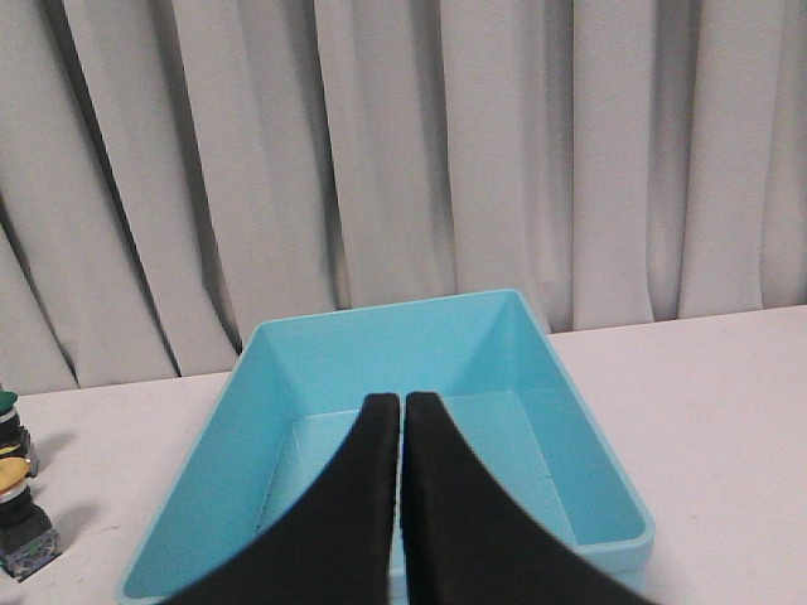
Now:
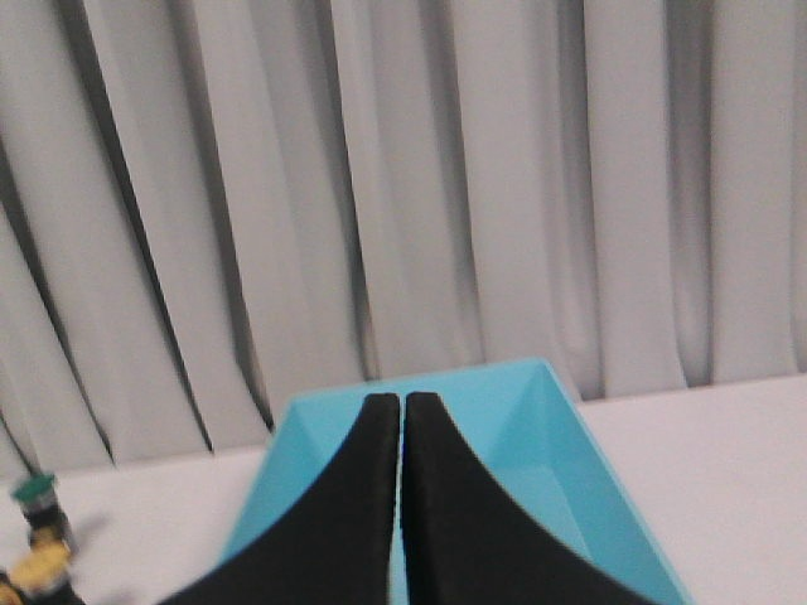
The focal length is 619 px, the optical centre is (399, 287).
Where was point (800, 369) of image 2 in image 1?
[764, 305]
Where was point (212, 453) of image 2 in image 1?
[179, 376]
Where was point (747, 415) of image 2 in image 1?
[710, 348]
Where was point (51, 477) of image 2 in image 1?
[11, 394]
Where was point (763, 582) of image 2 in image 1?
[717, 504]
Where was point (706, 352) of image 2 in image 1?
[675, 287]
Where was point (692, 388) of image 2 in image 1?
[659, 321]
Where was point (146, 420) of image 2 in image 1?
[111, 342]
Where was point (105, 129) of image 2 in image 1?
[60, 30]
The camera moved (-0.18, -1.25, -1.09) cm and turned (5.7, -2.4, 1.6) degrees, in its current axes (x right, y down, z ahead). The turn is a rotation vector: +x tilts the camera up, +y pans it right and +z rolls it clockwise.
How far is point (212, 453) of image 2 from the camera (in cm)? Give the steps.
In image 1: (179, 376)
Lens distortion: small
Corrected for the turn = (179, 376) rotated by (-5.7, 2.4, -1.6) degrees = (207, 444)
Disparity in y = 444 - 453 = -9 px, too small to triangulate
Depth by eye ≈ 70.6 cm
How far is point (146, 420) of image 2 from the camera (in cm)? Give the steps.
In image 1: (111, 342)
Lens distortion: small
Corrected for the turn = (111, 342) rotated by (-5.7, 2.4, -1.6) degrees = (141, 411)
Disparity in y = 411 - 420 = -9 px, too small to triangulate
Depth by eye ≈ 69.7 cm
